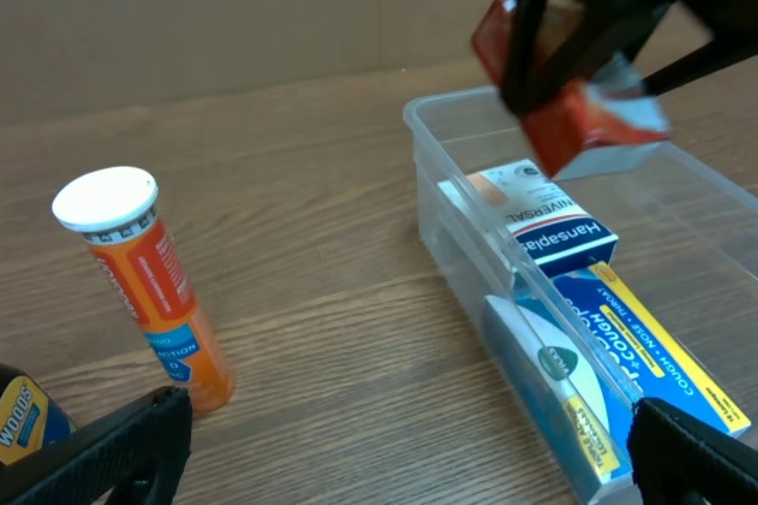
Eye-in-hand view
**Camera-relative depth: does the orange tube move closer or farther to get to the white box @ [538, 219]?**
farther

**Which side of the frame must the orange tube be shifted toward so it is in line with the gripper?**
right

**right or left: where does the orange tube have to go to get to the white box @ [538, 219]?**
right

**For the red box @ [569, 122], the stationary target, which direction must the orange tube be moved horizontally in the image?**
right

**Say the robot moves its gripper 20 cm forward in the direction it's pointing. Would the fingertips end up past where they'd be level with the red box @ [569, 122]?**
Yes

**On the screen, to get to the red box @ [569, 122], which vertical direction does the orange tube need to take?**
up

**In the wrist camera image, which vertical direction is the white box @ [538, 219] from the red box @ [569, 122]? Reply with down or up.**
down

